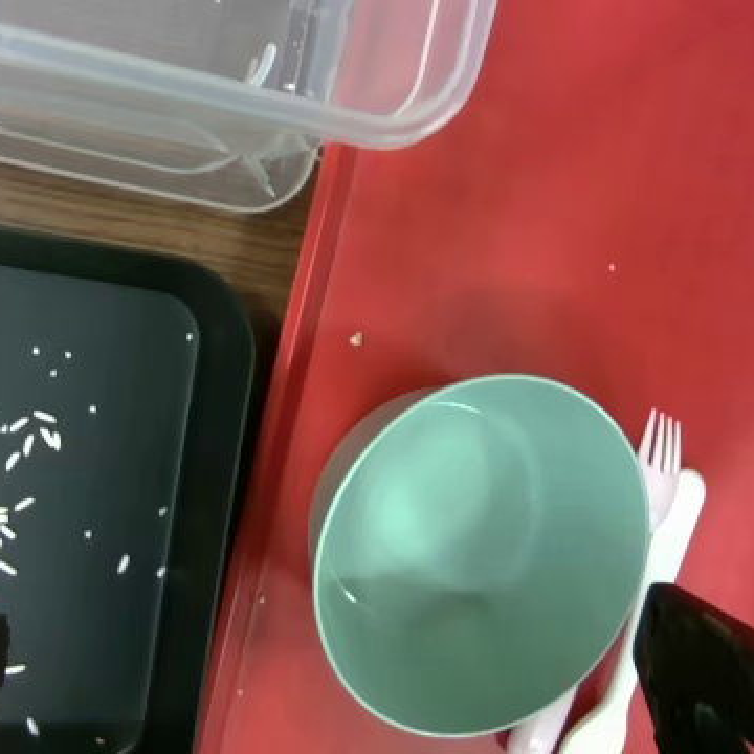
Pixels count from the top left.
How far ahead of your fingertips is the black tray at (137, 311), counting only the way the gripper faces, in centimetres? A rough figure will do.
The black tray at (137, 311): 13 cm.
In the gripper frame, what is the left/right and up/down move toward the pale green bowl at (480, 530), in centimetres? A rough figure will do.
The gripper should go 6 cm to the right and 10 cm down.
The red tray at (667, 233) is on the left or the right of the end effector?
Right, no doubt.
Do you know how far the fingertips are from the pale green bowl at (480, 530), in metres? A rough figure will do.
I'd put it at 0.18 m.
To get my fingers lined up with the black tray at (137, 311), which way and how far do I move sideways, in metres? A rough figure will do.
Probably 0.06 m to the left.
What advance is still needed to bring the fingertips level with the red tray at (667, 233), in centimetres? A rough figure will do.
20 cm in the pointing direction.
